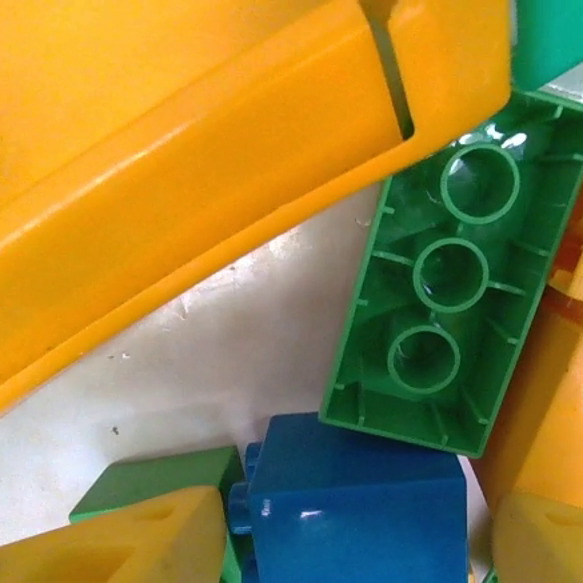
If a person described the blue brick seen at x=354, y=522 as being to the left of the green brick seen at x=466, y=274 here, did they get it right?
yes

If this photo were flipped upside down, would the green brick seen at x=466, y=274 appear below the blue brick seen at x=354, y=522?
yes

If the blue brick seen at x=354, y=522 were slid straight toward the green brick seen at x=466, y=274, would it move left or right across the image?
right

